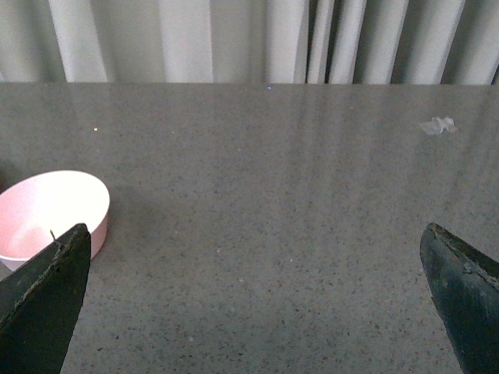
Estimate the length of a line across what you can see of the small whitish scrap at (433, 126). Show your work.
Actual size ≈ 5.0 cm
Opposite edges: (421, 126), (455, 126)
Size in pixels = 455 - 421 = 34 px
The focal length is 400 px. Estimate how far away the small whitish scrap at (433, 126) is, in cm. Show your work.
Depth = focal length · actual size / size in pixels = 400 · 5.0 / 34 = 58.8 cm
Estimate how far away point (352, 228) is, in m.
0.419
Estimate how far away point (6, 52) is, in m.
0.694
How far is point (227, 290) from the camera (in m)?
0.356
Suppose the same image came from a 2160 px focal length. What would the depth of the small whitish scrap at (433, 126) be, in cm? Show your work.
Depth = focal length · actual size / size in pixels = 2160 · 5.0 / 34 = 317.6 cm
